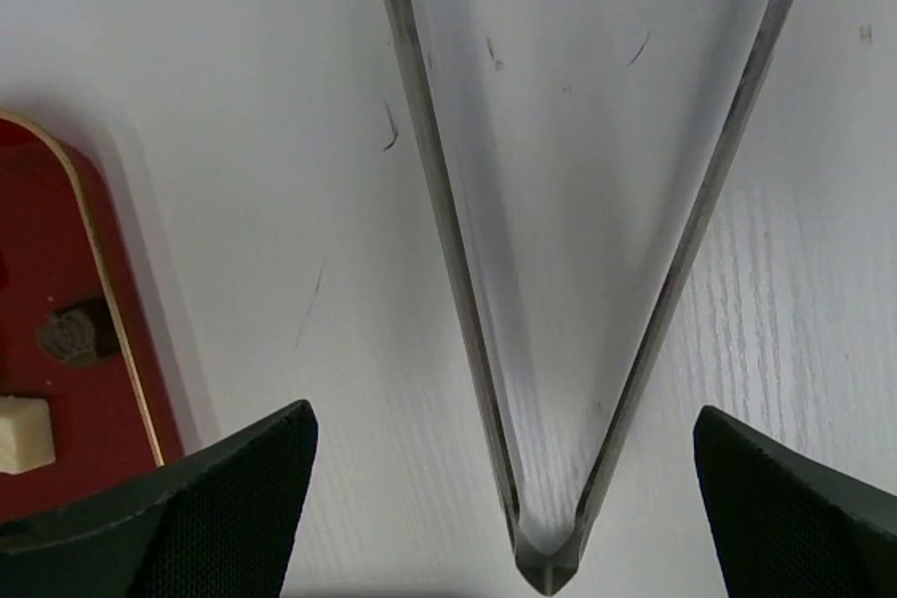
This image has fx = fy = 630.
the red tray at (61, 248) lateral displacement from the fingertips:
left by 16.5 cm
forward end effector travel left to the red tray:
9.1 cm
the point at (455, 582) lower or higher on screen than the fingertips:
lower
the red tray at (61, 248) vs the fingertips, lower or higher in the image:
higher
